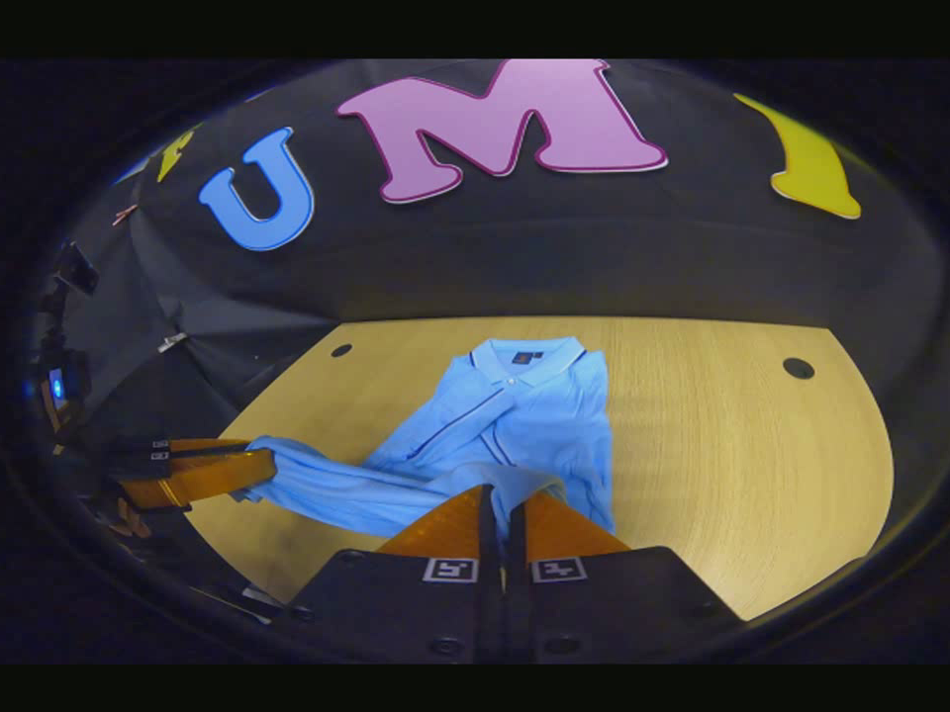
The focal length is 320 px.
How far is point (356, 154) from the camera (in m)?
0.336
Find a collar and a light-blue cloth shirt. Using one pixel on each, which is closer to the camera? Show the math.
Collar: at (564, 349), depth ~ 47.9 cm
Light-blue cloth shirt: at (508, 431), depth ~ 37.8 cm
Comparison: 37.8 < 47.9
Answer: light-blue cloth shirt
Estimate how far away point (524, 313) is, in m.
0.582
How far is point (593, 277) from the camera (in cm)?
46.8
